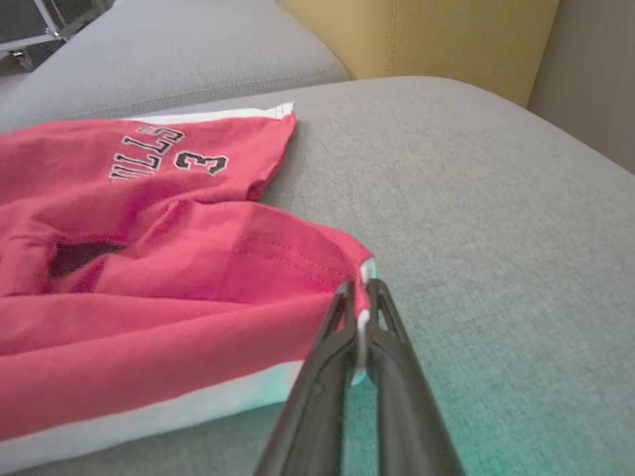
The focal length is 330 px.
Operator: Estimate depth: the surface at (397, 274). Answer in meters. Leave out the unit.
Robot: 0.154
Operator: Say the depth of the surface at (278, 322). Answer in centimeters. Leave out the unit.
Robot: 10.7
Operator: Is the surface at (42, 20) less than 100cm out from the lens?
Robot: no
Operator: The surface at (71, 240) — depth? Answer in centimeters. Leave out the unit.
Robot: 16.2
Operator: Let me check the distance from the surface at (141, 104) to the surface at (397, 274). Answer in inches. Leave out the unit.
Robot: 19.0
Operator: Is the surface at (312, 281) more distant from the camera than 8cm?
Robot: yes
